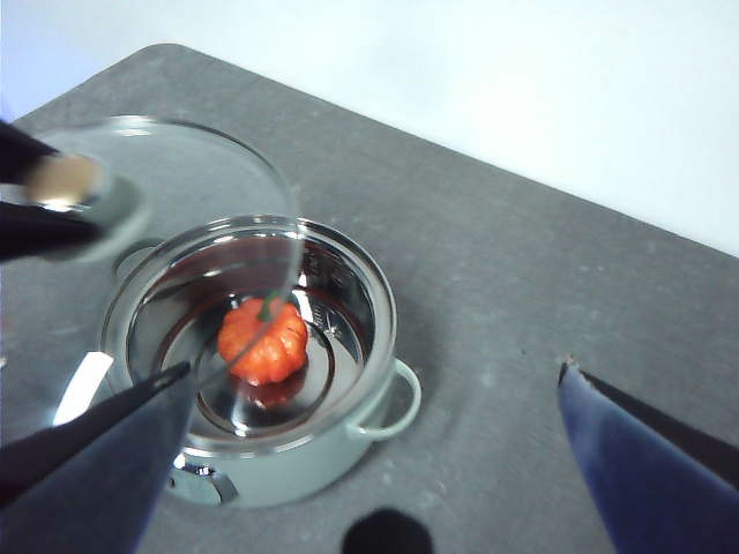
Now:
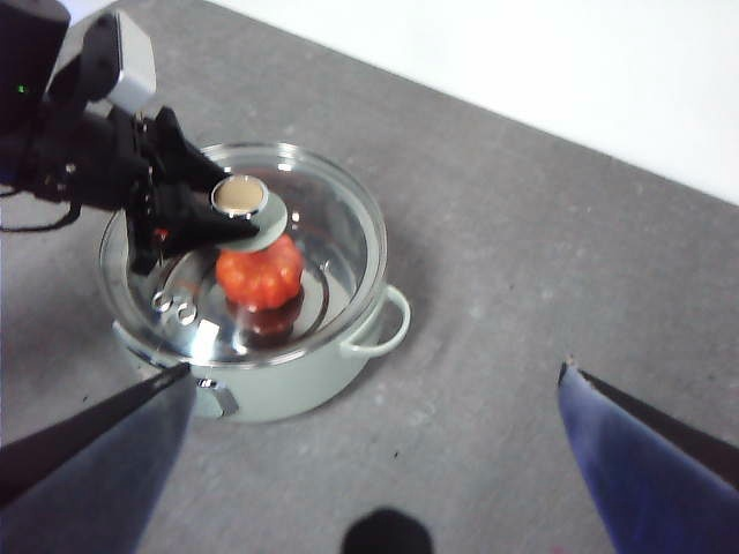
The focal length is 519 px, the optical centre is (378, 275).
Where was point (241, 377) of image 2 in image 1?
[242, 466]
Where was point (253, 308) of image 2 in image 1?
[255, 382]
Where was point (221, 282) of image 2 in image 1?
[222, 355]
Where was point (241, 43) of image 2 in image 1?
[249, 101]
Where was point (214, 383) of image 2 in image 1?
[212, 471]
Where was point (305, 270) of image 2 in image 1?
[310, 339]
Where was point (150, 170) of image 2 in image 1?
moved
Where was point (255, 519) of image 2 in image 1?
out of view
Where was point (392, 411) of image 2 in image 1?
[400, 491]
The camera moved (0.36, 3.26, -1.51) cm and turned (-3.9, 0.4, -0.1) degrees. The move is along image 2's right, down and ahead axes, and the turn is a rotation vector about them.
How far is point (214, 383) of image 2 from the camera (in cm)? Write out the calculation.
Match in image 1: (212, 471)
Lens distortion: small
Without the rotation = (212, 471) rotated by (3.9, -0.4, 0.1) degrees = (212, 432)
Shift in y = 432 - 383 = 49 px
Pixels from centre = 432 - 275 = 157 px
Depth = (focal length * move down - pixels from centre * move ahead) / shift = (519 * 3.26 - 157 * (-1.51)) / 49 = (1691.94 - (-237.07)) / 49 = 1929.01 / 49 = 39.4 cm
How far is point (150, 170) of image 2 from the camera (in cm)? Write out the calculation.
Match in image 1: it moved, so can't triangulate
Depth by eye: about 37.3 cm
